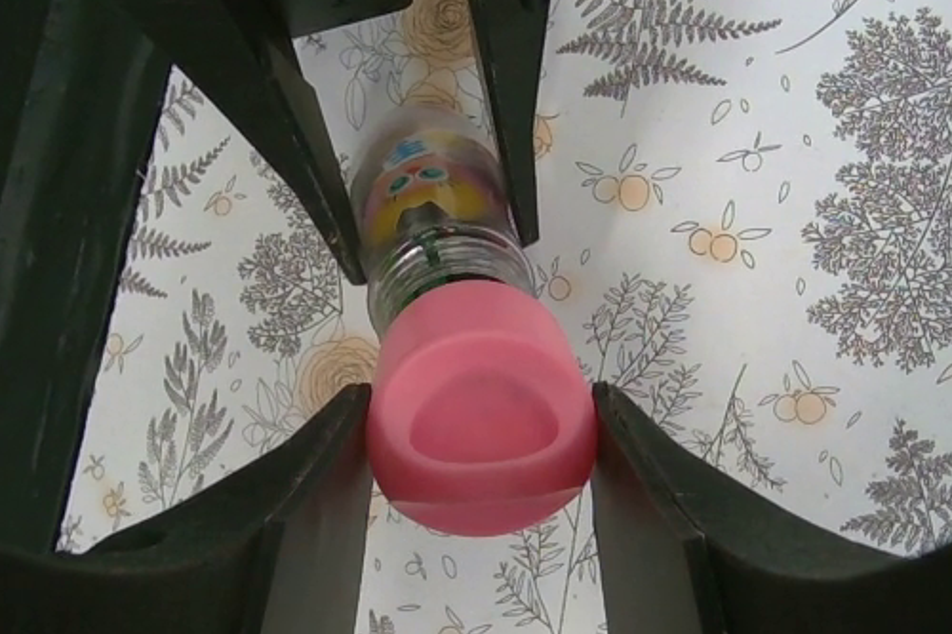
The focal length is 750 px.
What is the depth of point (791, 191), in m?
0.26
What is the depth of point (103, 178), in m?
0.31
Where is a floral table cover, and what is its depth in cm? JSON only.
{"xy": [819, 126], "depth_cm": 25.5}
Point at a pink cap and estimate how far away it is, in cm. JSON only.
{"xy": [480, 414], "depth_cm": 12.7}
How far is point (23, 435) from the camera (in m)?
0.31
